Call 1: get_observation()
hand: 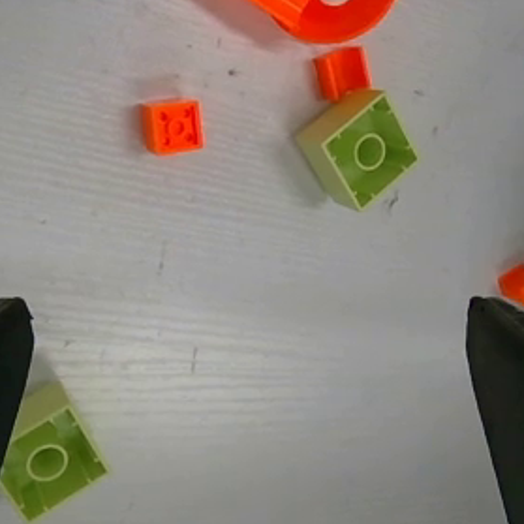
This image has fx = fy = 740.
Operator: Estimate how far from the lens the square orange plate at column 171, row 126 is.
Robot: Roughly 23.8 centimeters
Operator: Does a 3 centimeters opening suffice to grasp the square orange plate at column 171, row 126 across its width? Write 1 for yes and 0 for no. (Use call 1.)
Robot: 1
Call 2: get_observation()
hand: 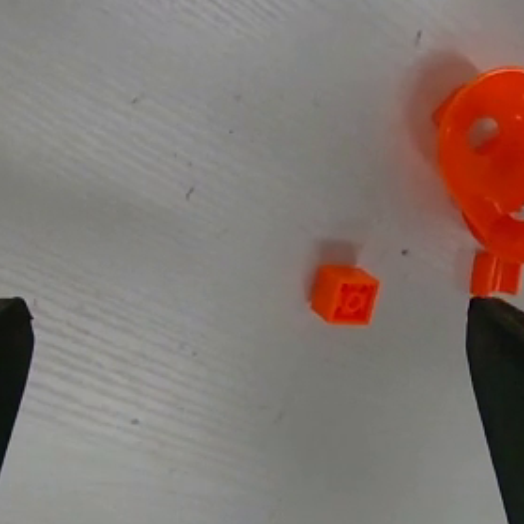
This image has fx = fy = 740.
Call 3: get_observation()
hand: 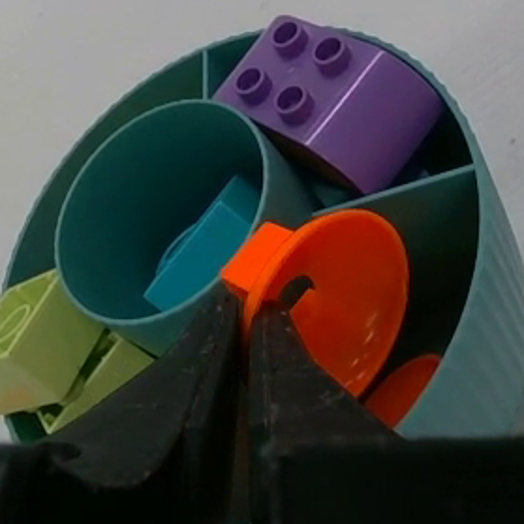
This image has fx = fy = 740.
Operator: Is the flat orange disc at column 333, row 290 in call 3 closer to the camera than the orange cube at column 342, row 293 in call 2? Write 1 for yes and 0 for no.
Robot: 1
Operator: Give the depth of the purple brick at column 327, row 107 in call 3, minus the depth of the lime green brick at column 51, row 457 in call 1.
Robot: -5.9 centimeters
